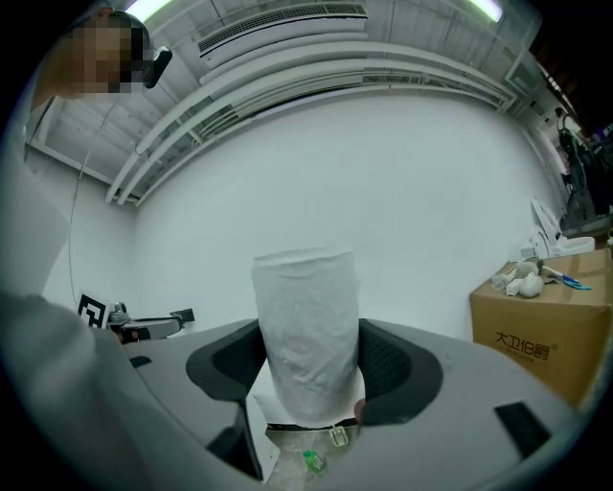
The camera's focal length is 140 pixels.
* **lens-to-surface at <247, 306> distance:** 832 mm
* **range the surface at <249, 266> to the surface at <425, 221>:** 1133 mm
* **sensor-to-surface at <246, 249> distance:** 890 mm
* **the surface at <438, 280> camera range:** 678 mm
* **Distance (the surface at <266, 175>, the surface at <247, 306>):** 902 mm
